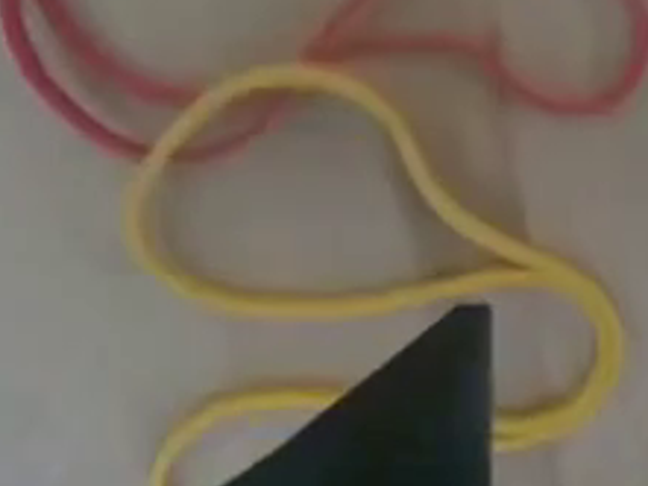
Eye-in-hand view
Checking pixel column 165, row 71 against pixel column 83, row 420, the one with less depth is pixel column 165, row 71.
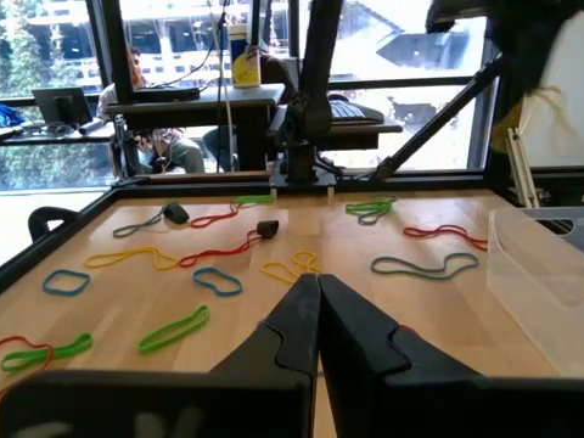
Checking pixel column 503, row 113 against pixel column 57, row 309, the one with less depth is pixel column 57, row 309.
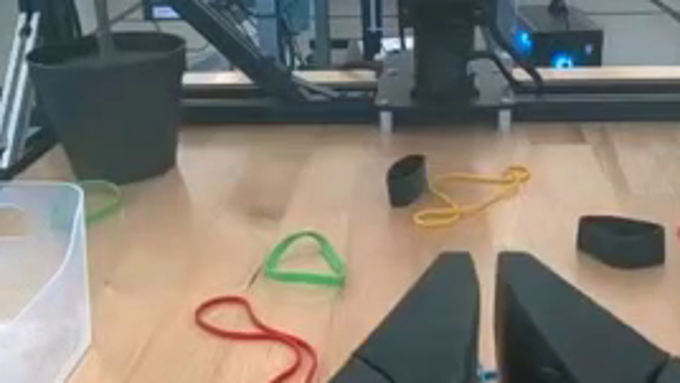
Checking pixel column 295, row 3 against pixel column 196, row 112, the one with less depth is pixel column 196, row 112.
